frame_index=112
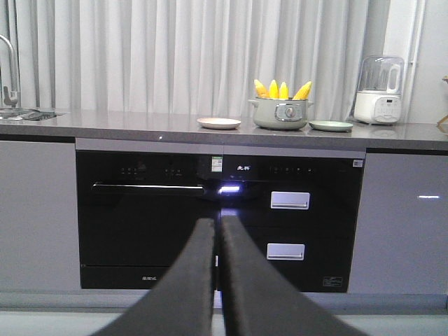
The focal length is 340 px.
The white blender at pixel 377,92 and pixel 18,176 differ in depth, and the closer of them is pixel 18,176.
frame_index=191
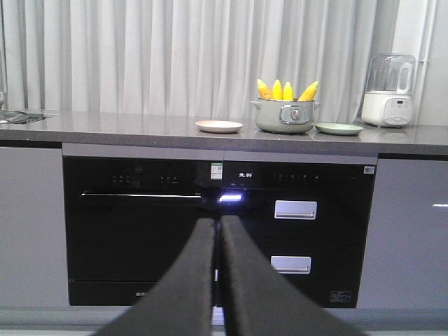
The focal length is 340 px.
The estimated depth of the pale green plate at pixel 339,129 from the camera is 1.40 m.
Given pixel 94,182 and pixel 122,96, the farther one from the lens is pixel 122,96.
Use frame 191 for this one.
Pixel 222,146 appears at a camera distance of 1.26 m.
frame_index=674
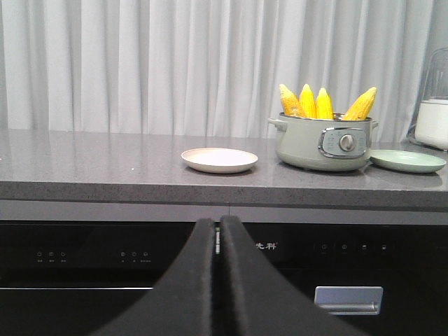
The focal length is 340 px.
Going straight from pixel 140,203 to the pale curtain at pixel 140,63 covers 0.73 m.
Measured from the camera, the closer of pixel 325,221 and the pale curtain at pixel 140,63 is pixel 325,221.
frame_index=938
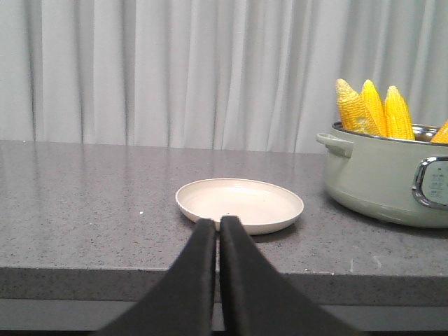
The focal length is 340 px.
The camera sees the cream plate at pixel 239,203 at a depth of 0.56 m.
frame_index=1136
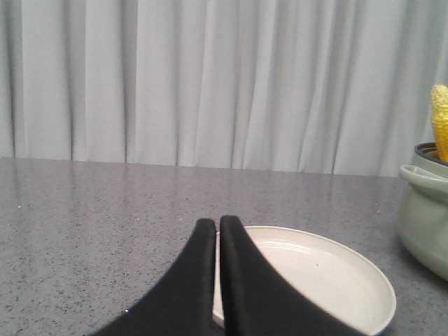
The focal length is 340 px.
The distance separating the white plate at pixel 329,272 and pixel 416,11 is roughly 0.65 m.
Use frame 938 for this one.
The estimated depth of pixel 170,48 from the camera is 0.95 m.
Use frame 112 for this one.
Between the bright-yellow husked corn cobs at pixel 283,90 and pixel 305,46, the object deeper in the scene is pixel 305,46.
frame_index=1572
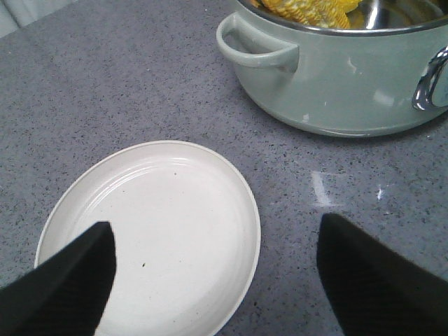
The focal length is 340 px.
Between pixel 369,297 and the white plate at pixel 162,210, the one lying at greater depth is the white plate at pixel 162,210.
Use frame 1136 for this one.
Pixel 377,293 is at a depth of 0.33 m.
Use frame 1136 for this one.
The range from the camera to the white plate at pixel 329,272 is 0.38 m.
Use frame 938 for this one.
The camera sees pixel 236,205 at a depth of 0.56 m.
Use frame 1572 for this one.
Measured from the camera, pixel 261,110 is 0.39 m away.
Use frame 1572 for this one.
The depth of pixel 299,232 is 0.30 m.
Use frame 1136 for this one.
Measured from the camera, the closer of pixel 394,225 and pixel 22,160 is pixel 394,225.
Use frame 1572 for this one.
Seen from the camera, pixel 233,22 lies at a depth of 0.29 m.
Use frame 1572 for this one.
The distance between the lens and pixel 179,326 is 0.27 m.
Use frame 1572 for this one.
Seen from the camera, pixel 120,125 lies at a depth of 0.41 m.
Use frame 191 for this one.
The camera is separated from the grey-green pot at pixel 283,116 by 1.33 m.
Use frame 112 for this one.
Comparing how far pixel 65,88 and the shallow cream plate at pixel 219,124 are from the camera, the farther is pixel 65,88.
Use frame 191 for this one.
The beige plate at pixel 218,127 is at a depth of 1.46 m.
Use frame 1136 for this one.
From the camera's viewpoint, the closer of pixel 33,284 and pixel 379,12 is pixel 33,284.
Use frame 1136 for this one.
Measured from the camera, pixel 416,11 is 0.75 m away.
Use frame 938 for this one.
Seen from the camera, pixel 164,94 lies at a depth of 0.96 m.
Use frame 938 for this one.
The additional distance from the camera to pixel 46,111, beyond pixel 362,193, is 0.44 m.
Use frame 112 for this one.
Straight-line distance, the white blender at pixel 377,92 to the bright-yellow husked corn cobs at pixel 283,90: 0.56 m.
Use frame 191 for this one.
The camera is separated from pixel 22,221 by 1.27 m.
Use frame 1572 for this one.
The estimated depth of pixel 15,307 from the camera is 0.07 m.
